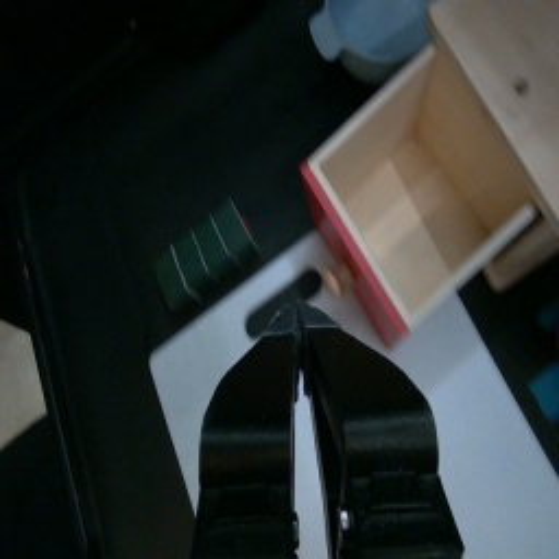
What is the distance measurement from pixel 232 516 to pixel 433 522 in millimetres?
39

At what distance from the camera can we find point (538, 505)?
25.4 centimetres

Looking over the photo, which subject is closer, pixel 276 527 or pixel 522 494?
pixel 276 527

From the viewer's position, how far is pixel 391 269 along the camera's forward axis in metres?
0.311

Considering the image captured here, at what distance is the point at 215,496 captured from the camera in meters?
0.071

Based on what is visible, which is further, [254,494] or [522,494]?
[522,494]

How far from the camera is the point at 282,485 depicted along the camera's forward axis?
7.1cm

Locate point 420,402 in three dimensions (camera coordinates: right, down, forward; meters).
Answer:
(0.031, 0.020, 0.075)

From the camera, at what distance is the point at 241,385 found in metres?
0.085

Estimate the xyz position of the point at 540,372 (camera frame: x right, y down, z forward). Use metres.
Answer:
(0.210, 0.055, 0.272)

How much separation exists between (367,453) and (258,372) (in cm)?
3.2

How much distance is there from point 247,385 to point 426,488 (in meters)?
0.043

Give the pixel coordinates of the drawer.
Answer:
[415, 197]

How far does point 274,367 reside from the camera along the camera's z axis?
93mm

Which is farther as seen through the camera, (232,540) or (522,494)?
(522,494)

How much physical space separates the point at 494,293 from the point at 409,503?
10.89 inches

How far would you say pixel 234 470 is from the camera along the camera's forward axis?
0.071 m

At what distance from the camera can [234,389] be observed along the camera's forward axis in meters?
0.083
